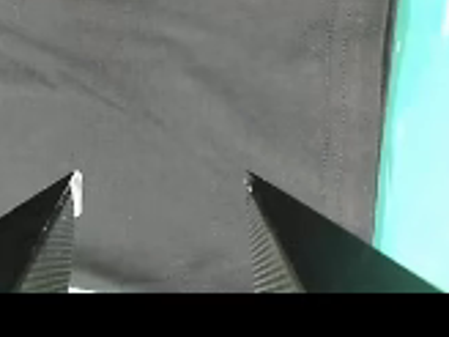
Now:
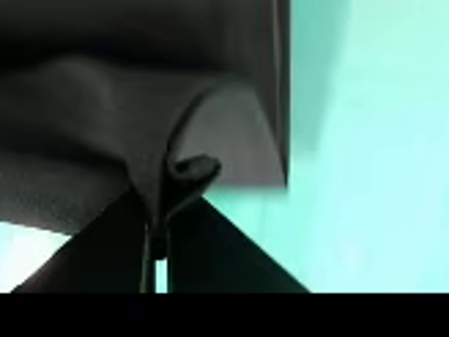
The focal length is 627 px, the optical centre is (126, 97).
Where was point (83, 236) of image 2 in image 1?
on the gripper
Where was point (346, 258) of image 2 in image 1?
out of view
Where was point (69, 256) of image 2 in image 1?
on the gripper
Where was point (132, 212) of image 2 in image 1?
on the gripper
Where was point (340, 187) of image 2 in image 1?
out of view
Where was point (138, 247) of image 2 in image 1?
on the gripper
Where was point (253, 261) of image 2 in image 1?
on the gripper
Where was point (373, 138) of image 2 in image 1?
out of view
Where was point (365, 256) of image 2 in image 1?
out of view
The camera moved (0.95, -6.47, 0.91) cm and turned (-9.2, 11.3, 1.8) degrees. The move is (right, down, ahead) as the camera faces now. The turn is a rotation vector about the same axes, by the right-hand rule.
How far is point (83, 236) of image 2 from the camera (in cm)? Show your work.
Same point in image 1: it moves with the camera, so can't triangulate
Estimated depth ≈ 12.6 cm
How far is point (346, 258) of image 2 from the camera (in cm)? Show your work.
Same point in image 1: out of view, so can't triangulate
Estimated depth ≈ 30.6 cm
